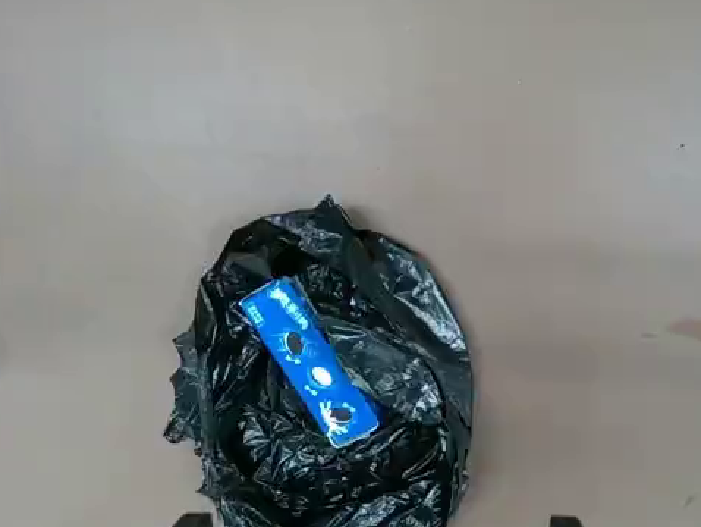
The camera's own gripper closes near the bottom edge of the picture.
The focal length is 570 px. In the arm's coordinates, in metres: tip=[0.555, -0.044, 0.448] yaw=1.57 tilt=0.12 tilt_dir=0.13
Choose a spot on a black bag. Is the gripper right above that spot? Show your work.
Black bag: pixel (326, 436)
Going straight down, the gripper lands at: (406, 289)
Error right in the image ≈ -0.082 m
Error up in the image ≈ -0.146 m
Image right, in the arm's axes = (cos(yaw), sin(yaw)) = (cos(1.57), sin(1.57)) = (0.001, 1.000)
Image up, in the arm's axes = (-sin(yaw), cos(yaw)) = (-1.000, 0.001)
Move = error right × image right + error up × image up = -0.082 × (0.001, 1.000) + (-0.146) × (-1.000, 0.001) = (0.146, -0.082) m
Target = tip + move = (0.555, -0.044) + (0.146, -0.082) = (0.701, -0.126) m
Distance to move = √(0.146² + (-0.082)²) = 0.167 m
Lined up (within 0.02 m)? 0.167 ≥ 0.02, so no
